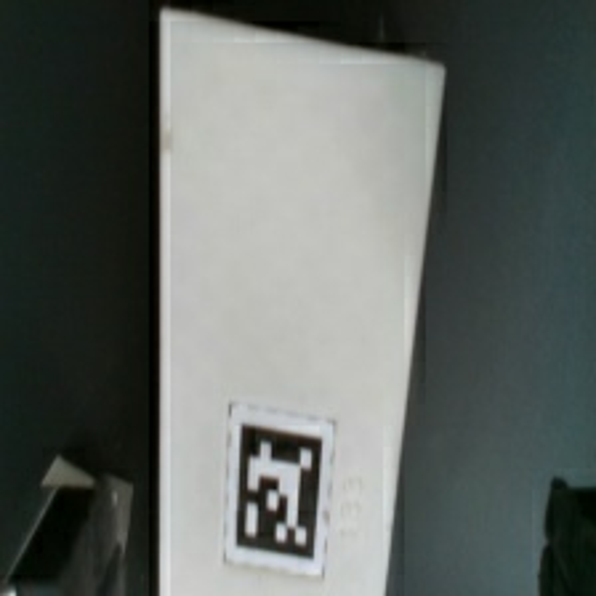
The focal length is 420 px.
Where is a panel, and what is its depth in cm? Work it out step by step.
Position in the image: (294, 267)
Opposite edges: (160, 301), (416, 301)
Size in the image = 416 - 160 = 256 px
Real size ≈ 5.8 cm
Distance from the camera = focal length * real size / size in the image = 420 * 5.8 / 256 = 9.5 cm
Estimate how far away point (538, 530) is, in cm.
14.2
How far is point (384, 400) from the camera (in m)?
0.100
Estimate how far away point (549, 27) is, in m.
0.114
